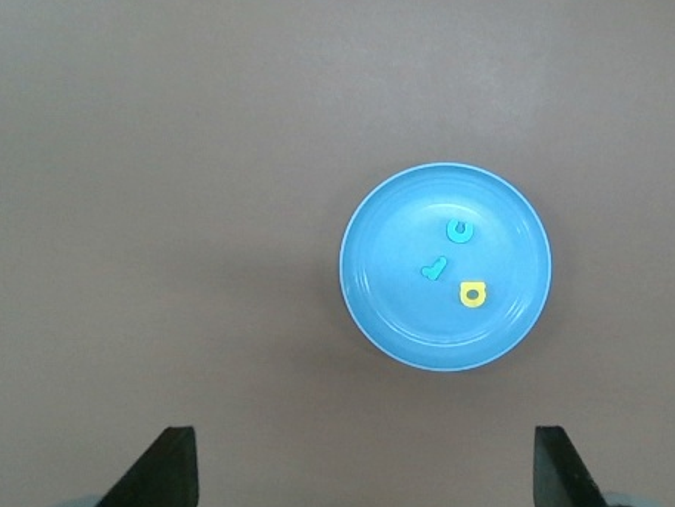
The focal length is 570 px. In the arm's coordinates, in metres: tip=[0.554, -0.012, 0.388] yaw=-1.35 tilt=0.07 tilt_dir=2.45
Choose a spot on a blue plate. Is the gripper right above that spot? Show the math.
Blue plate: pixel (384, 320)
Going straight down, the gripper lands at: (415, 234)
Gap right in the image ≈ -0.030 m
Gap up in the image ≈ -0.082 m
Image right, in the arm's axes = (cos(yaw), sin(yaw)) = (cos(-1.35), sin(-1.35)) = (0.219, -0.976)
Image up, in the arm's axes = (-sin(yaw), cos(yaw)) = (0.976, 0.219)
Move = gap right * image right + gap up * image up = -0.030 * (0.219, -0.976) + (-0.082) * (0.976, 0.219) = (-0.087, 0.011) m
Target = tip + move = (0.554, -0.012) + (-0.087, 0.011) = (0.467, -0.001) m
Distance to move = sqrt((-0.087)^2 + 0.011^2) = 0.088 m
Lined up (within 0.02 m)? 0.088 >= 0.02, so no
